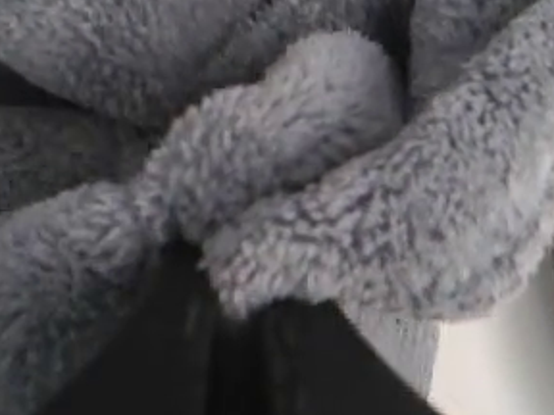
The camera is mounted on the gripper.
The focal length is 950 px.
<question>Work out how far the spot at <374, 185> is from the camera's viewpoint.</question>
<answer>11.3 centimetres</answer>
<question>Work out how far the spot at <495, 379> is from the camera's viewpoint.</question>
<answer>24.3 centimetres</answer>
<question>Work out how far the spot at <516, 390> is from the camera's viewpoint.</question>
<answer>24.4 centimetres</answer>
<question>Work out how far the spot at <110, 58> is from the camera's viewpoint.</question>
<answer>17.4 centimetres</answer>
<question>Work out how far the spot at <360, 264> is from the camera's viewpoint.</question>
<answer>10.8 centimetres</answer>
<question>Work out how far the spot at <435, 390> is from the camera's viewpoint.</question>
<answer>24.3 centimetres</answer>
